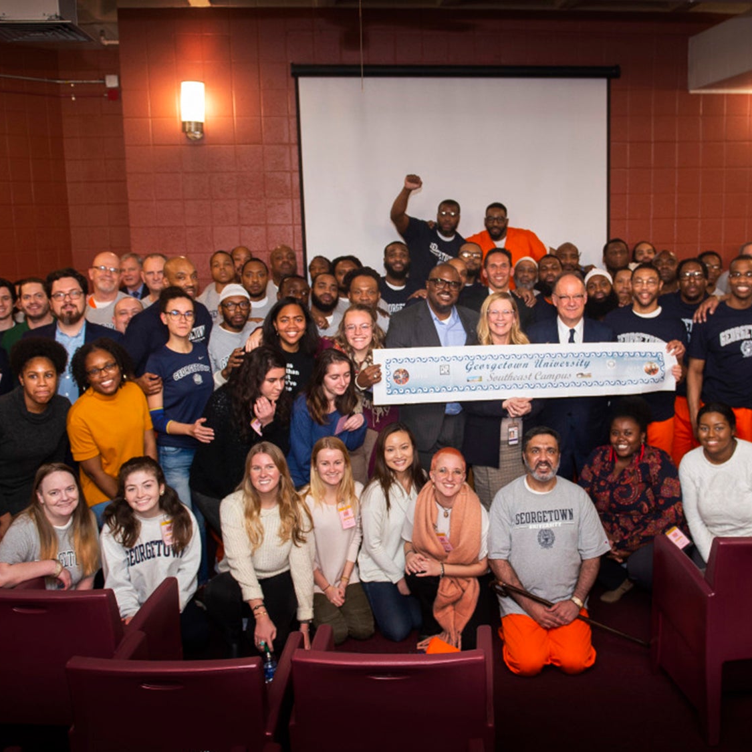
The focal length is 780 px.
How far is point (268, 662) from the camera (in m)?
3.549
